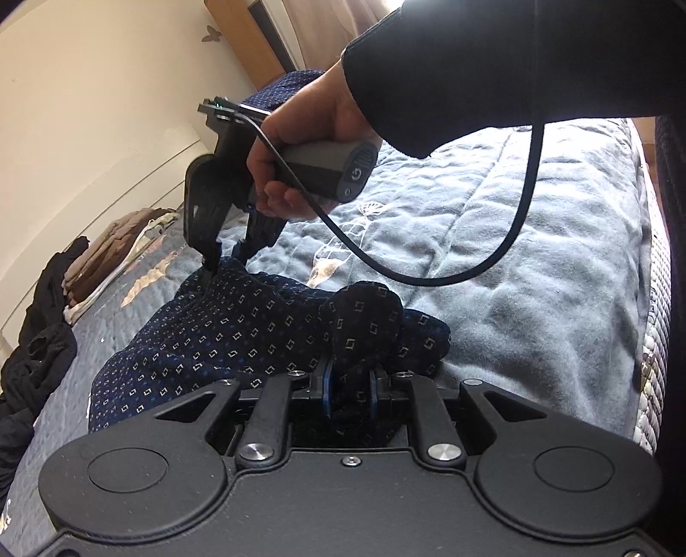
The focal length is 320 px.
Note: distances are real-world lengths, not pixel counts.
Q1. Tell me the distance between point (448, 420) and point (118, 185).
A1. approx. 195.4 cm

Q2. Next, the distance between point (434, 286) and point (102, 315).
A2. approx. 96.9 cm

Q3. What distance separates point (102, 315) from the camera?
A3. approx. 74.5 cm

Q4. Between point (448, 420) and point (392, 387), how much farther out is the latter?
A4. approx. 3.4 cm

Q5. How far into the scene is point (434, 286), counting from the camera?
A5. approx. 19.7 cm

